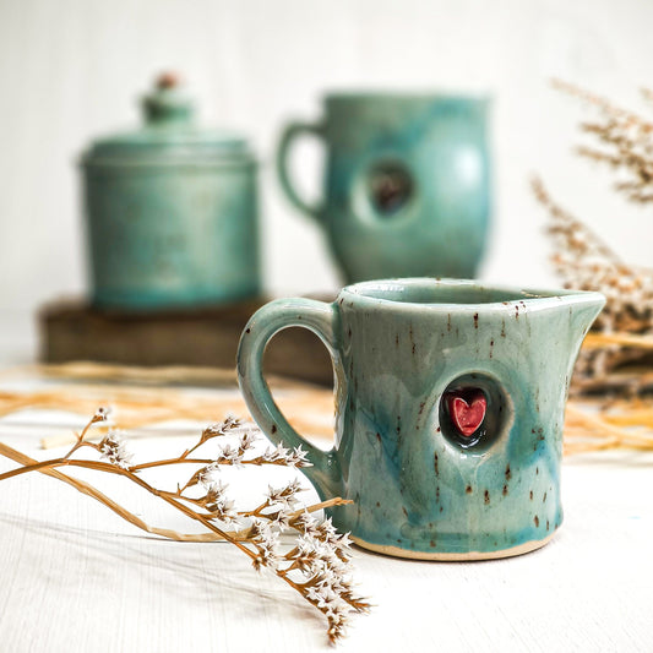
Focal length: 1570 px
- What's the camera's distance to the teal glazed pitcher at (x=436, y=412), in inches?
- About 21.0in
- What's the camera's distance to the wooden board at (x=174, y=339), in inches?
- About 32.7in
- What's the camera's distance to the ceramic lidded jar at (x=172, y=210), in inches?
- About 32.4in
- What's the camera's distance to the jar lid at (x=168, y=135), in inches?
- About 32.3in
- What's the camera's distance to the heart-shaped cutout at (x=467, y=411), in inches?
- About 21.1in
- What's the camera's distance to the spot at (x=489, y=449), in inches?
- About 21.1in
